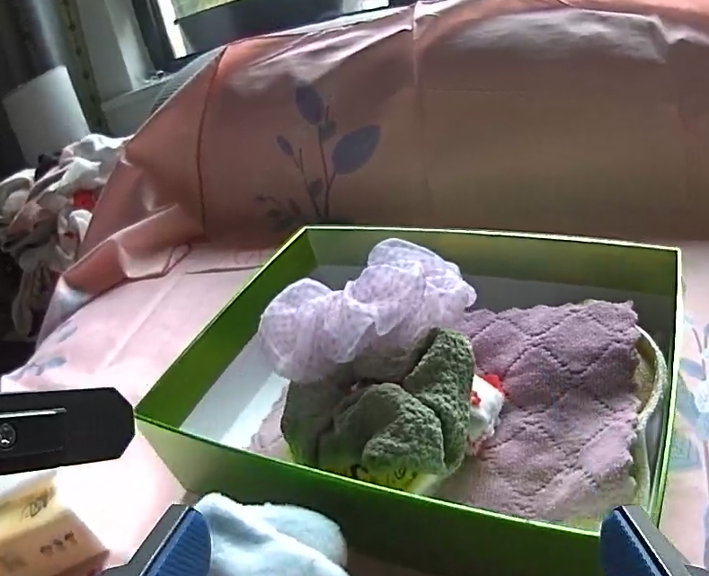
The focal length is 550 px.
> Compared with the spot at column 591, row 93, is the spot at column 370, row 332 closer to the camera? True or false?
true
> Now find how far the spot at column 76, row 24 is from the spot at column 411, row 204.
113.5 cm
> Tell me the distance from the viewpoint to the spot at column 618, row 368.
26.5 cm
